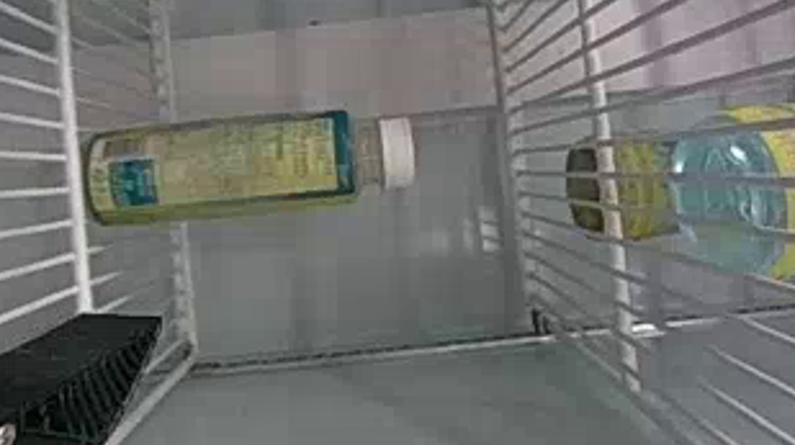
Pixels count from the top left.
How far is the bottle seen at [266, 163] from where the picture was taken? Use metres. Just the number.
0.291
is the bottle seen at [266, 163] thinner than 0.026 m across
No.
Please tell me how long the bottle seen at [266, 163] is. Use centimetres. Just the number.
17.6
